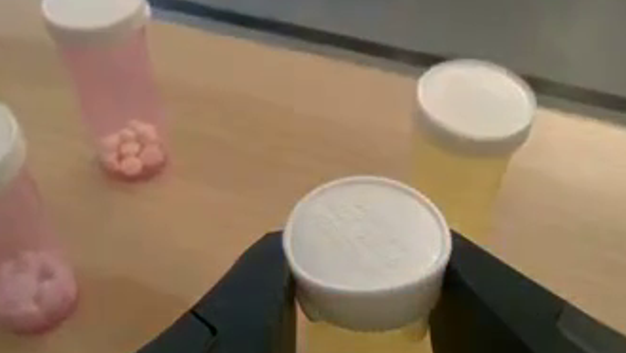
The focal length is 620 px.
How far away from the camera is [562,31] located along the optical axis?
2011mm

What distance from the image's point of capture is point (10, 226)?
135 millimetres

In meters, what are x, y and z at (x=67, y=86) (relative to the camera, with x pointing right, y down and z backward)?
(-0.094, -0.034, -0.232)

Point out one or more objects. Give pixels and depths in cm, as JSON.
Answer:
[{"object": "white cap", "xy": [365, 245], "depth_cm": 9.2}, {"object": "light-wood shelf", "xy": [258, 122], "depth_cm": 22.0}]

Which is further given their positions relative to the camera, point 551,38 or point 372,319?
point 551,38

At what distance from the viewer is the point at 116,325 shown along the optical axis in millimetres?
165

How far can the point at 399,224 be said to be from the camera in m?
0.095

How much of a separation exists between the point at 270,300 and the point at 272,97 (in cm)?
15.7

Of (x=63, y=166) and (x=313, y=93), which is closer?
(x=63, y=166)

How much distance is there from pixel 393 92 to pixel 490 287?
15.9 cm

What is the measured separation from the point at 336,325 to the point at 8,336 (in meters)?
0.111

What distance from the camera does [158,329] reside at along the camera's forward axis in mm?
164

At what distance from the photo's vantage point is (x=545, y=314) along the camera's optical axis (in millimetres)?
74

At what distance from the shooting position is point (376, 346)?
0.095 m

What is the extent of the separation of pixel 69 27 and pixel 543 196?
150 mm

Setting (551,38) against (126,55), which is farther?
(551,38)

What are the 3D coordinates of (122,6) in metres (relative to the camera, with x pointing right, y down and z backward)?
(-0.049, -0.044, -0.157)

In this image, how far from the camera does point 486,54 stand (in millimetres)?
1900
